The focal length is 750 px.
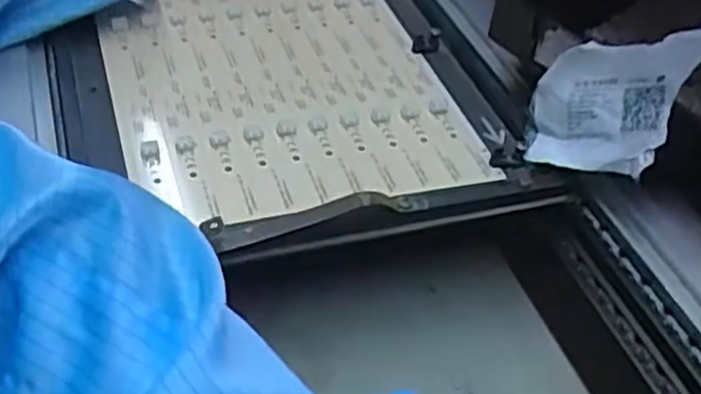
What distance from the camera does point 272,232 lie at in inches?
14.81

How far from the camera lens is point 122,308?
0.207 metres

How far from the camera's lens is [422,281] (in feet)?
1.688

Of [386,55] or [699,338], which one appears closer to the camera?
[699,338]

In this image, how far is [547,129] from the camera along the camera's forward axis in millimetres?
444

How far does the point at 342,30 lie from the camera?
557mm

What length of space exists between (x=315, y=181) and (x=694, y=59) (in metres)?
0.197

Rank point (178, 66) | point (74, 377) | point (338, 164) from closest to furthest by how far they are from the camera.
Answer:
point (74, 377) < point (338, 164) < point (178, 66)

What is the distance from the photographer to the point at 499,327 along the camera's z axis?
49.6 cm

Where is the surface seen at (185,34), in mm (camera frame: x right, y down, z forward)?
(-116, -114, 517)

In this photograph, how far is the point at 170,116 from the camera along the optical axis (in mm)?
457

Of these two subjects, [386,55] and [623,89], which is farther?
[386,55]

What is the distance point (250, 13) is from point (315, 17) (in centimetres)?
5.0

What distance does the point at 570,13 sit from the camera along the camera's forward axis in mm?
525

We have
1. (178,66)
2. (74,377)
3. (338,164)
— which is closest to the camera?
(74,377)

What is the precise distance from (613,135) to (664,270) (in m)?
0.075

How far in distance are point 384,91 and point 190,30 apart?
0.143 metres

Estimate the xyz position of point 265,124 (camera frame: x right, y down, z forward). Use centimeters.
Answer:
(-5.3, -4.4, 45.7)

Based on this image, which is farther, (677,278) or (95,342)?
(677,278)

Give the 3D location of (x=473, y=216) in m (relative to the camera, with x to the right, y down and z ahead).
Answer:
(0.067, 0.011, 0.421)

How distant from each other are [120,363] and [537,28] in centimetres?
32.8

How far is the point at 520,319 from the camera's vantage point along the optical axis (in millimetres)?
497

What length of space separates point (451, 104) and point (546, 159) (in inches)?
3.08
